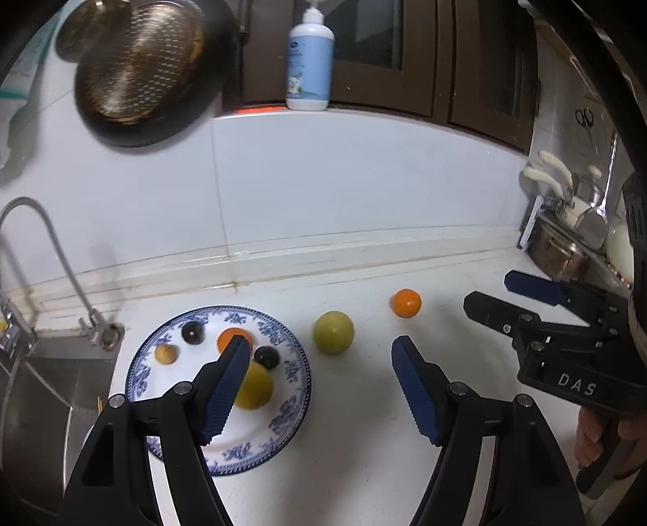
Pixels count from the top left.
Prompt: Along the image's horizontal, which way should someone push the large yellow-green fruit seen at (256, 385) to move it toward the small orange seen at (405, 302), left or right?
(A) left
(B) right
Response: (B)

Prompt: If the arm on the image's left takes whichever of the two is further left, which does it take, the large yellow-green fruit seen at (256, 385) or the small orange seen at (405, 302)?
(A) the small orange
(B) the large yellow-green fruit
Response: (B)

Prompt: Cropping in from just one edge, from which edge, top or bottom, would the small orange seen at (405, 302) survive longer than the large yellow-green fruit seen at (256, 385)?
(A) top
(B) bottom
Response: (B)

